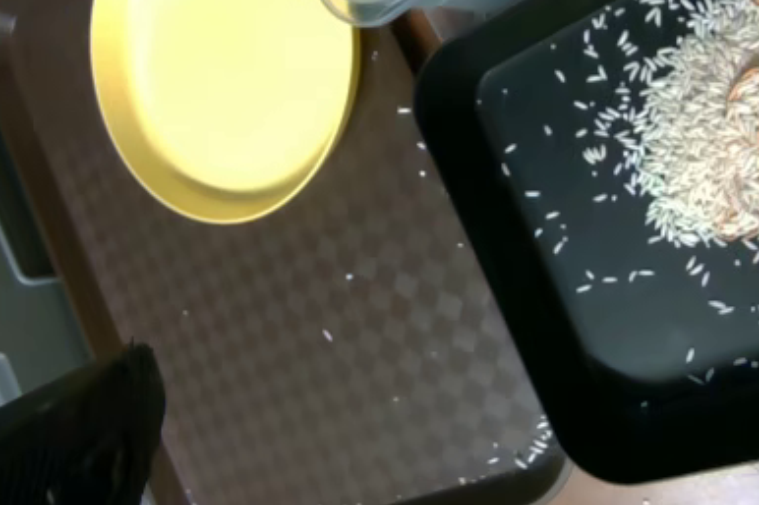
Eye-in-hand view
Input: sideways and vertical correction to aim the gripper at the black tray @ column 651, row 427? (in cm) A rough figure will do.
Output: Right 8 cm, down 14 cm.
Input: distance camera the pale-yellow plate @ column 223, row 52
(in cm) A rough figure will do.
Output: 35 cm.
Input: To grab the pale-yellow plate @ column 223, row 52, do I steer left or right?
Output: Left.
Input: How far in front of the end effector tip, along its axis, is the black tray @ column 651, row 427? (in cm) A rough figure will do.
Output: 13 cm.
